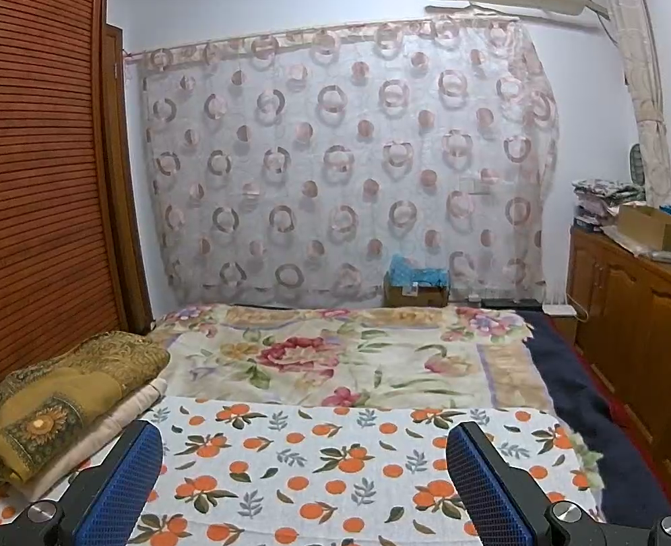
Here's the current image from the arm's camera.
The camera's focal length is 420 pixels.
> Of the point at (134, 455) and the point at (186, 54), which has the smaller depth?
point at (134, 455)
> What distance is there between the point at (302, 433) and the point at (23, 283), in inches? Digits only.
36.3
> Distance from camera to the point at (23, 283): does it exceed 20in?
Yep.
> What distance separates the point at (630, 308) from the camera, in inches? Digits only.
55.4
> what is distance between the point at (630, 308) and the point at (186, 54)
Use inches. Digits only.
97.8
